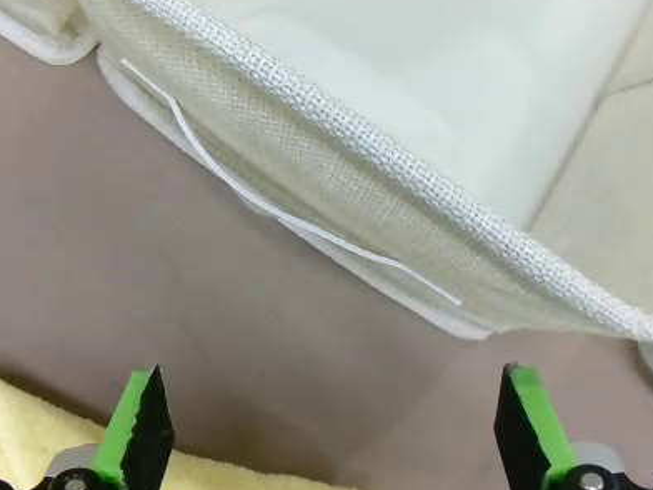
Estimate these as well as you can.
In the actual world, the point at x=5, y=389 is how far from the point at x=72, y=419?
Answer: Around 0.03 metres.
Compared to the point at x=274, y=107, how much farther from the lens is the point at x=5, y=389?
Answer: Around 0.06 metres.
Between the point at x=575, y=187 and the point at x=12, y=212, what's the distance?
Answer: Around 0.25 metres.
